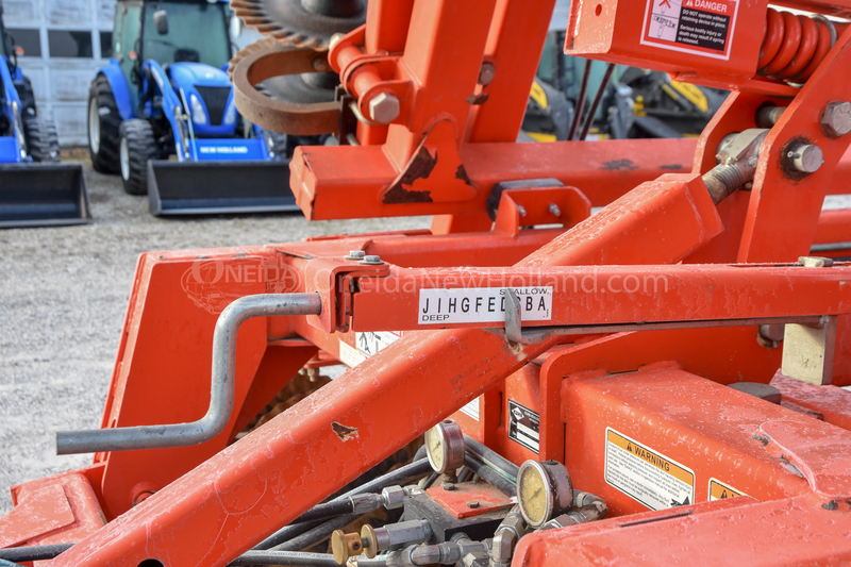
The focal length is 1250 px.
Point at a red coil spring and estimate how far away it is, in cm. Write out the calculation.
Location: (795, 46)
Endpoints: (757, 71), (829, 21)
Size in the image = √((829 − 757)² + (71 − 21)²) = 88 px
Actual size ≈ 12.9 cm
Depth = focal length × actual size ÷ size in the image = 1250 × 12.9 ÷ 88 = 183.2 cm
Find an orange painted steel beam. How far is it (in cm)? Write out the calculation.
Location: (356, 418)
Endpoints: (53, 562), (707, 195)
Size in the image = √((707 − 53)² + (562 − 195)²) = 750 px
Actual size ≈ 94.4 cm
Depth = focal length × actual size ÷ size in the image = 1250 × 94.4 ÷ 750 = 157.3 cm
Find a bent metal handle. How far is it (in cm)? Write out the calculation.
Location: (216, 385)
Endpoints: (56, 453), (318, 294)
Size in the image = √((318 − 56)² + (453 − 294)²) = 306 px
Actual size ≈ 35.6 cm
Depth = focal length × actual size ÷ size in the image = 1250 × 35.6 ÷ 306 = 145.4 cm
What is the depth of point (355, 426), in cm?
157.7
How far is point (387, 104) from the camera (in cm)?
218.3
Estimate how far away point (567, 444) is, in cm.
170.4
